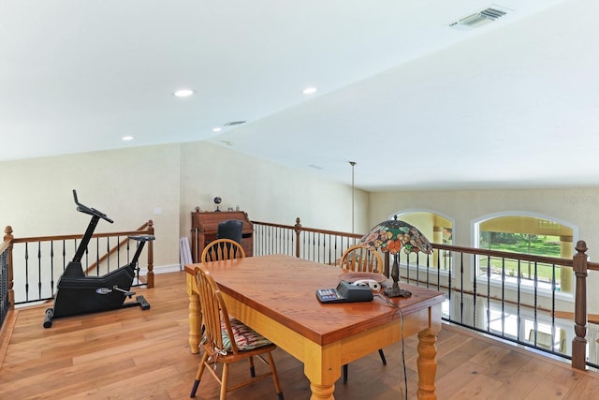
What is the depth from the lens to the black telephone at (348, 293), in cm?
183.5
